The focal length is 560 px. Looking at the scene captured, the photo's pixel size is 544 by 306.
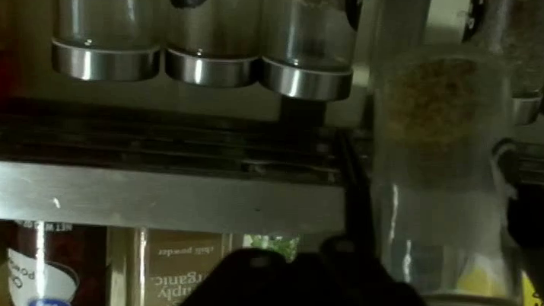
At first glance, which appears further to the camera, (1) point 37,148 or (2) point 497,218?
(1) point 37,148

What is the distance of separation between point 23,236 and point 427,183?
6.88 inches

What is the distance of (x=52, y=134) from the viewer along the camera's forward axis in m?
0.279

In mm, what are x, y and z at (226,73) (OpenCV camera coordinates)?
(-20, -35, 254)

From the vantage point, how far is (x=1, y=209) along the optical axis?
22.9cm

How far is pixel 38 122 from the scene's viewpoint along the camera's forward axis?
0.290 meters

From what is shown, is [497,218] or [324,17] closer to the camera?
[497,218]

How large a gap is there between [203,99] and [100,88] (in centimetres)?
5.2

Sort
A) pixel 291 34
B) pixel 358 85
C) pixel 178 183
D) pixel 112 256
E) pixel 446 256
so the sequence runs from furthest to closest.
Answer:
pixel 358 85, pixel 112 256, pixel 291 34, pixel 178 183, pixel 446 256

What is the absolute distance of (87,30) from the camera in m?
0.237

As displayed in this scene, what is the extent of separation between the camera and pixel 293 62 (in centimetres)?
25.0

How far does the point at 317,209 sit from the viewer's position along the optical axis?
229mm

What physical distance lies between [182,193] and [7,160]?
0.219 feet

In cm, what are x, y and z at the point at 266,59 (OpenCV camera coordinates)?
(-0.2, -4.2, 25.7)

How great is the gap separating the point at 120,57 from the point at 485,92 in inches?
5.96

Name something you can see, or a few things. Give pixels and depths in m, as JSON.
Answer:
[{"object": "top shelf", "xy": [99, 189], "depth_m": 0.227}]

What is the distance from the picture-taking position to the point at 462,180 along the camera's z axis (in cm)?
15.2

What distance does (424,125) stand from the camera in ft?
0.521
